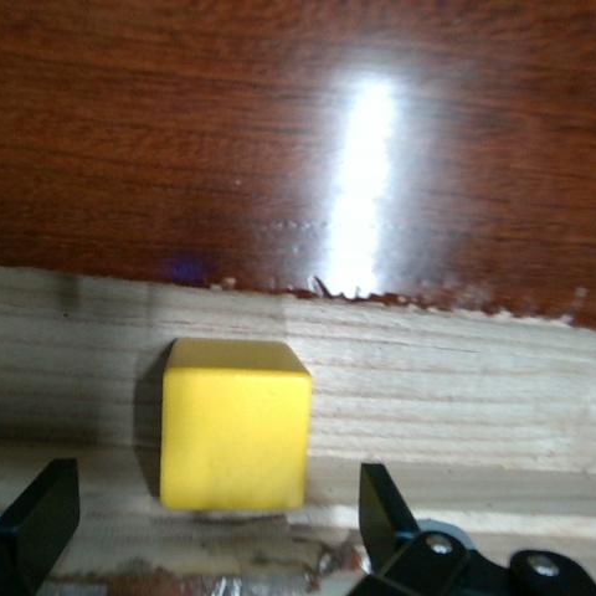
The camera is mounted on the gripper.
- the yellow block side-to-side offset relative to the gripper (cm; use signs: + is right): 0.4
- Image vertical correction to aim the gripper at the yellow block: up
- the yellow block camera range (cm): 16.3
